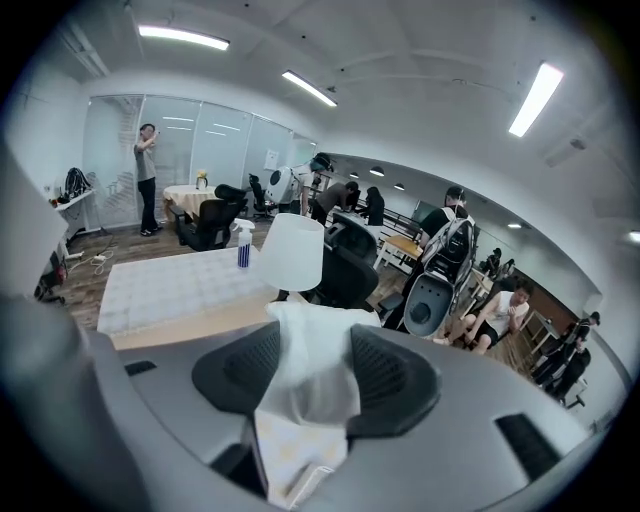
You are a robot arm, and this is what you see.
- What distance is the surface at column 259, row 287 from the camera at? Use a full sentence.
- The surface at column 259, row 287 sits 26.0 in from the camera.
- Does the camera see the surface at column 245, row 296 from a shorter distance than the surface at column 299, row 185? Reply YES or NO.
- YES
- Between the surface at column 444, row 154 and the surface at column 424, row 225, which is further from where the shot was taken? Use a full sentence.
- In terms of distance to the camera, between the surface at column 424, row 225 and the surface at column 444, row 154 the larger belongs to the surface at column 444, row 154.
